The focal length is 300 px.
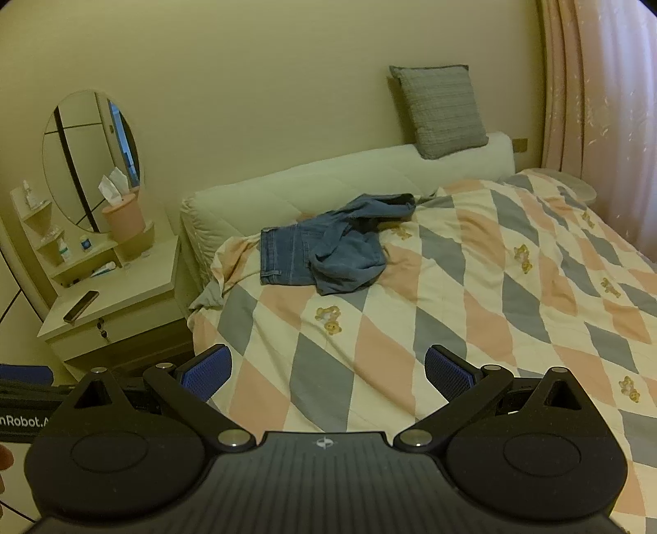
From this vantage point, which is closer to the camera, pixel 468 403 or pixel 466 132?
pixel 468 403

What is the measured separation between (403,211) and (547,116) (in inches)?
62.25

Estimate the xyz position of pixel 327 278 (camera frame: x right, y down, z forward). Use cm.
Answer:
(0.8, 0.7, 70.2)

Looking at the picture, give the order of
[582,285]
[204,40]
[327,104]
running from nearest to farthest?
[582,285]
[204,40]
[327,104]

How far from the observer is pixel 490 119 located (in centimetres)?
134.2

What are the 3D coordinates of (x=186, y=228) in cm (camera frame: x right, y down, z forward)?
(-51.1, -17.6, 105.3)

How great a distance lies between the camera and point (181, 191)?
1.037m

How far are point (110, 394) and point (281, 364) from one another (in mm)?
557

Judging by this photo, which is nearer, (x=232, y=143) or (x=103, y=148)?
(x=232, y=143)

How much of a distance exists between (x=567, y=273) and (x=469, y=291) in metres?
0.363

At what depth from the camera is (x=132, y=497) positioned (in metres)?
0.034

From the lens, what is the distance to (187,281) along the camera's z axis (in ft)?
3.542

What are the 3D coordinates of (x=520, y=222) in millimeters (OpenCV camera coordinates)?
(568, -151, 741)

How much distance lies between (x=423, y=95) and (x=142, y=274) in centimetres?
127.2

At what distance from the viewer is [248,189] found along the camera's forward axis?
3.317ft

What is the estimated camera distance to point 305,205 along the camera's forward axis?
1.026 metres

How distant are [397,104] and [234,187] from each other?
78.3cm

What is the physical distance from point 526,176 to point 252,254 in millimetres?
1162

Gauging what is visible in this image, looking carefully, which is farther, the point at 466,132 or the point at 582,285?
the point at 466,132

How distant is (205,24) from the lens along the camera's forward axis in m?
0.751

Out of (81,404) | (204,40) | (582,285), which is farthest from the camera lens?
(204,40)

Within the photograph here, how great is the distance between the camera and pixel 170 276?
86.2 cm

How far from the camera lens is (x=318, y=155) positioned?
1158mm
